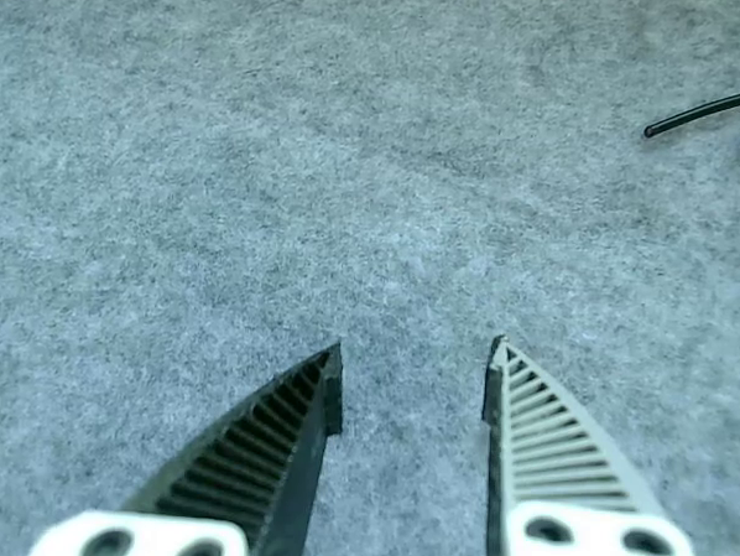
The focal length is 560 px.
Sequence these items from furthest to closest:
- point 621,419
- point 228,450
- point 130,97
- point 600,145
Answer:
point 130,97 > point 600,145 > point 621,419 > point 228,450

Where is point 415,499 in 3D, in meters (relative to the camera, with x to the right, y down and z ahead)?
(0.012, 0.060, 0.150)

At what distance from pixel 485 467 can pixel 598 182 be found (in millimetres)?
102

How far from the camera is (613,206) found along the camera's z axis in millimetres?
183

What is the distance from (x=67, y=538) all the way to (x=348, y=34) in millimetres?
219

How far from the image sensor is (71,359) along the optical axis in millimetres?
186

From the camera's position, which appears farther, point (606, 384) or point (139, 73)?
point (139, 73)

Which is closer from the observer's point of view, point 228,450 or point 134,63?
point 228,450

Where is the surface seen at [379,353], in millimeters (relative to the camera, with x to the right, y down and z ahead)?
(3, 23, 171)

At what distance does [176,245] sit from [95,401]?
5.8cm

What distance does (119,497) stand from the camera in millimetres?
162

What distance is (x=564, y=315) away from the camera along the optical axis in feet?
0.551

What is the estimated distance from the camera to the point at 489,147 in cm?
20.1

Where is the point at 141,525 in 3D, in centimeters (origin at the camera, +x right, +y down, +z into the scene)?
(-3.0, 3.3, 7.4)

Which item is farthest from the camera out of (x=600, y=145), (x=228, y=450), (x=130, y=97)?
(x=130, y=97)

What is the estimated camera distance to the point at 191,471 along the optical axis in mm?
89

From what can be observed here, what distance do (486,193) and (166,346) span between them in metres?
0.119

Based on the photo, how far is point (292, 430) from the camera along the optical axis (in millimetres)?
104

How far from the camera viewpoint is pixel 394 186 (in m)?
0.199

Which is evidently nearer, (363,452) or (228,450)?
(228,450)

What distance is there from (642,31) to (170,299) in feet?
0.667

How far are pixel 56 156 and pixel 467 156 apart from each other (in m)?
0.167

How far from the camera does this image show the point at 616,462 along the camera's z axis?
0.085 m
